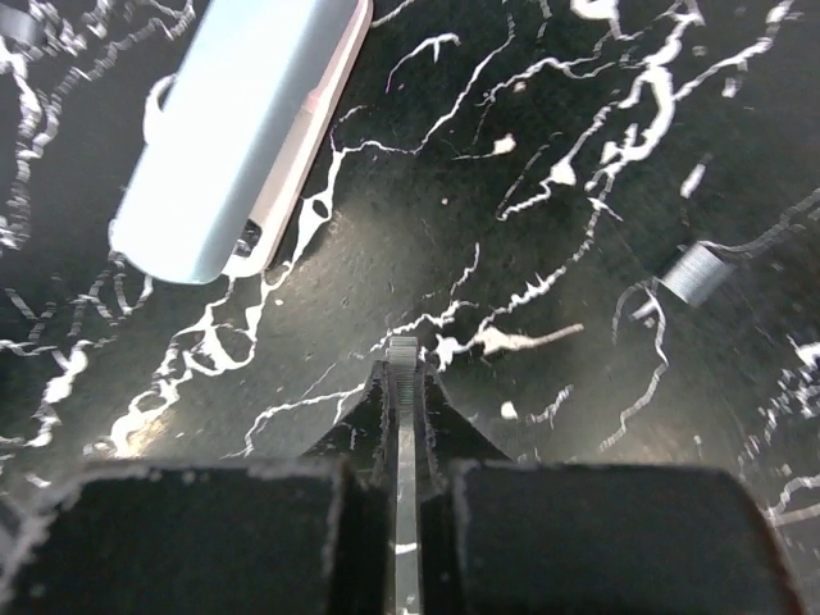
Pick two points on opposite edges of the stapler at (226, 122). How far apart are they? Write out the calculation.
Actual span: about 4.8 cm
Endpoints: (166, 96), (313, 161)
Span in the image = sqrt((313 - 166)^2 + (161 - 96)^2) = 161 px
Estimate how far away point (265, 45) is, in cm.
12.8
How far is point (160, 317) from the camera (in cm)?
19.5
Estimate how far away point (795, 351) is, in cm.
16.0
